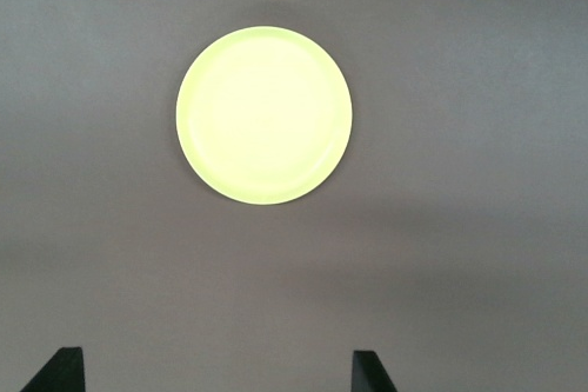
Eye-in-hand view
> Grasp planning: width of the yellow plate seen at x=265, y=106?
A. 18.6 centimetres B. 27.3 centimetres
A.
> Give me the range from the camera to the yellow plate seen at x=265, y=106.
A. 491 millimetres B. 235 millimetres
A.
